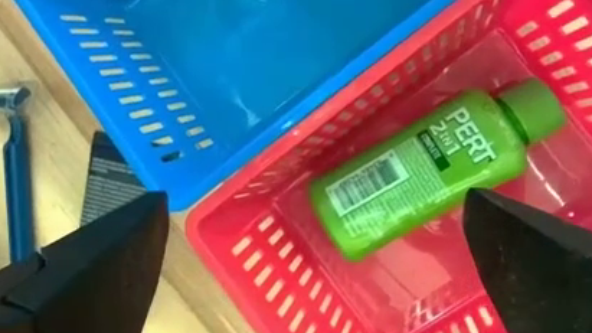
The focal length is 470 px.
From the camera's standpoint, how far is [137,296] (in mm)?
90

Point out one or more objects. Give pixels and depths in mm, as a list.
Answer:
- blue basket (258, 10): 206 mm

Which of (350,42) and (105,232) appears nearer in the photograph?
(105,232)

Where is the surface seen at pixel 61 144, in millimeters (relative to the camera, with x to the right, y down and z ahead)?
(-121, -11, 236)

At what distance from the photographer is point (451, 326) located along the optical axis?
0.664 feet

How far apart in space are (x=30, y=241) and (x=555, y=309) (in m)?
0.245

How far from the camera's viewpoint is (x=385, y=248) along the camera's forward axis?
20.8 centimetres

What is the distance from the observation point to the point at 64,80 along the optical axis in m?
0.232

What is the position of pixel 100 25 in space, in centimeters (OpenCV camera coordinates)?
(-8.4, -6.1, 19.5)

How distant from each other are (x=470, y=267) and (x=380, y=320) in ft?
0.150

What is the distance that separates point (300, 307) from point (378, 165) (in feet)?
0.212

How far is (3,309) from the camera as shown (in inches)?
2.25

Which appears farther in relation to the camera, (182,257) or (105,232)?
(182,257)

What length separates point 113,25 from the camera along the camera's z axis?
0.204 m

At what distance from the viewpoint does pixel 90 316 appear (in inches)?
2.84

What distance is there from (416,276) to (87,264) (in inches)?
6.46

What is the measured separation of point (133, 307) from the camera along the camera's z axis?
8.8 centimetres

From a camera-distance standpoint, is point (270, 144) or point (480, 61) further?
point (480, 61)
